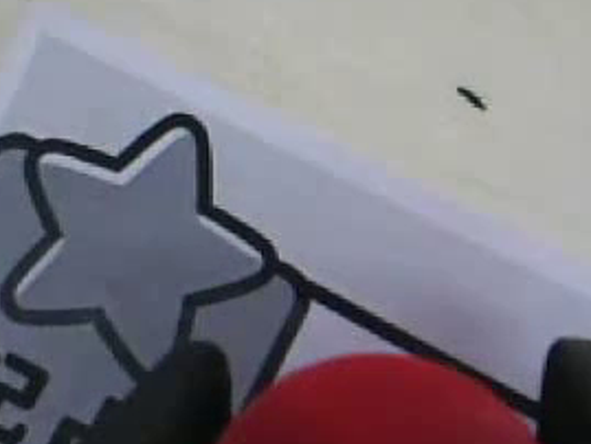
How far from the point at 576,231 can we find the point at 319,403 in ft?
0.22

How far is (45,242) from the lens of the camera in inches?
6.36

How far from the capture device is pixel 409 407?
9.5 centimetres

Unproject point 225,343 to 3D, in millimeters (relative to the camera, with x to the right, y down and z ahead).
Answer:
(-10, 17, 156)

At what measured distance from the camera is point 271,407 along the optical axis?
97 mm

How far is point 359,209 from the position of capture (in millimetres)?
156

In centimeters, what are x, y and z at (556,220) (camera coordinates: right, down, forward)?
(3.7, 0.0, 15.1)

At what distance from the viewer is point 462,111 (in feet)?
0.51

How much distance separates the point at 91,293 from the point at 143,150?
0.02 metres

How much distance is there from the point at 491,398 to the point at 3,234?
0.09 meters

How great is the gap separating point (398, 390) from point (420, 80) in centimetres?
7.1

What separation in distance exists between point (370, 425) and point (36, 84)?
9.2cm

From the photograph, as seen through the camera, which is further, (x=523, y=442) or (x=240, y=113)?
(x=240, y=113)

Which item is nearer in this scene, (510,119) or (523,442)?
(523,442)

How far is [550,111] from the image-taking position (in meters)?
0.15

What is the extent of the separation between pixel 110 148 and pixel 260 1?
0.03m

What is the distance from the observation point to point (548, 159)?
0.15 metres

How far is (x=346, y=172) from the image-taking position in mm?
156

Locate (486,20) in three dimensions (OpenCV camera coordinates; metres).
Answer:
(0.028, -0.029, 0.156)

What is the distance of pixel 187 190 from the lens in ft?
0.52
